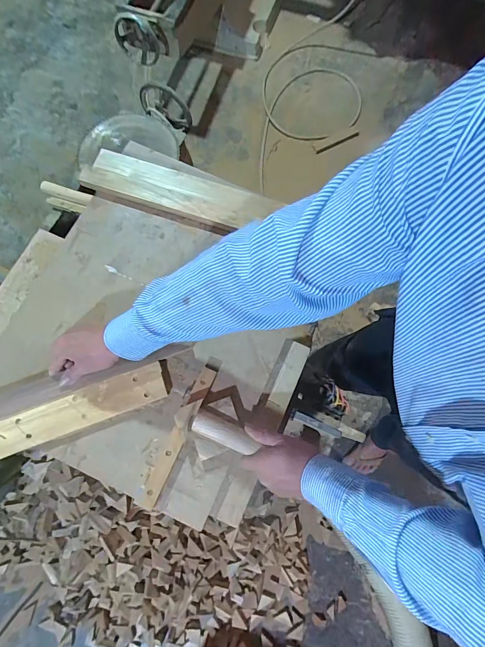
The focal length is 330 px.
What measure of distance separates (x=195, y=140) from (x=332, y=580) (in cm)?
214.1

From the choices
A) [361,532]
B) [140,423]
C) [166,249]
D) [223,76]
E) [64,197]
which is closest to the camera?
[361,532]

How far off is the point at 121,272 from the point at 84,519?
75.7cm

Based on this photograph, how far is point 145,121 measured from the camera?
46.67 inches

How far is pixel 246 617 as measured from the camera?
120.6 centimetres

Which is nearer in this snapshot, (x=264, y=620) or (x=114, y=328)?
(x=114, y=328)

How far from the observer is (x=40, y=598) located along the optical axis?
1.218 m

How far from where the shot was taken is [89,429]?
56.9 cm

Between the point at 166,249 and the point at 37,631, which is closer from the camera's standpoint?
the point at 166,249

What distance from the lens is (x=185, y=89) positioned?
1953 mm

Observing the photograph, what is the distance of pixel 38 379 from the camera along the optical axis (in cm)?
57.7

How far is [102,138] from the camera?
3.768 ft

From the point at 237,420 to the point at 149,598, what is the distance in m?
1.023

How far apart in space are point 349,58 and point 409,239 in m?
2.244

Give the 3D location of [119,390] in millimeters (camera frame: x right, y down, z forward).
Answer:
(-215, 117, 571)

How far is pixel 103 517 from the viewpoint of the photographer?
3.142 feet

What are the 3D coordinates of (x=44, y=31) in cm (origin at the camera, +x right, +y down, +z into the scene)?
(-122.6, -181.4, 203.5)

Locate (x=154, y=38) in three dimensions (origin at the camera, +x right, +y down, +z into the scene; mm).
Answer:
(-375, -1211, 1392)

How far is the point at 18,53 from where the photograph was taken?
192.5 cm

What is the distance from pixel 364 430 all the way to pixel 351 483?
40.54 inches

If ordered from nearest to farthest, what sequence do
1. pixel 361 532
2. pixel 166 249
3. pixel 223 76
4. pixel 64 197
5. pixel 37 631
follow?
1. pixel 361 532
2. pixel 166 249
3. pixel 64 197
4. pixel 37 631
5. pixel 223 76

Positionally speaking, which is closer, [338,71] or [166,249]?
[166,249]

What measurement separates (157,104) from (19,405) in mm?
1148
